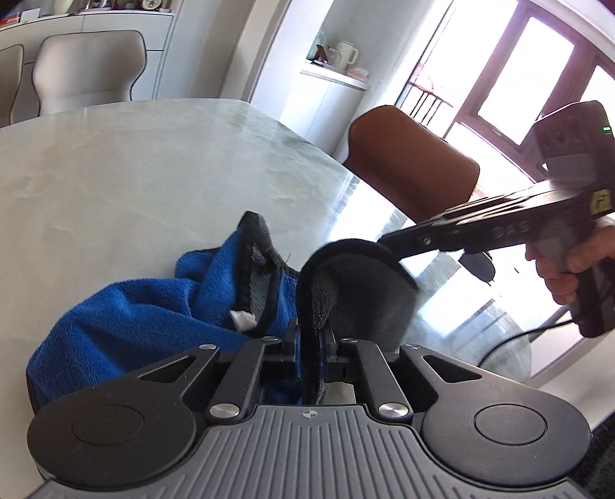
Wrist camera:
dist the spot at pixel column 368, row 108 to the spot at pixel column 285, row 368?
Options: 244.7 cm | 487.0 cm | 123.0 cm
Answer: 244.7 cm
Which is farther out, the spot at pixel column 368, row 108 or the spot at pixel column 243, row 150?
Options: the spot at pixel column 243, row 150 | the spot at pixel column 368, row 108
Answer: the spot at pixel column 368, row 108
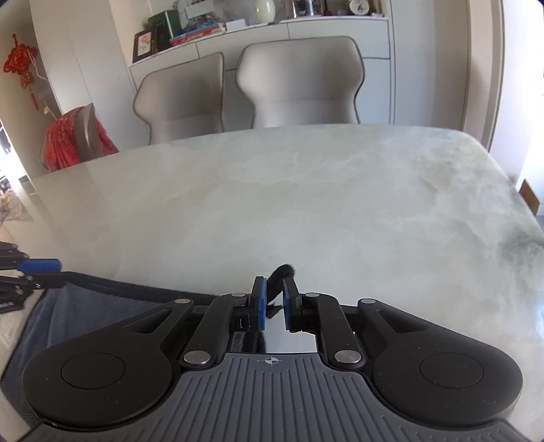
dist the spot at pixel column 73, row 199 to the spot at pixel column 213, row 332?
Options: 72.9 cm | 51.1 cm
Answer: 51.1 cm
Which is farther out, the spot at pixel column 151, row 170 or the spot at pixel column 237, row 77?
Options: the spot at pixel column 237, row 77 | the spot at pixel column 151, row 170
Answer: the spot at pixel column 237, row 77
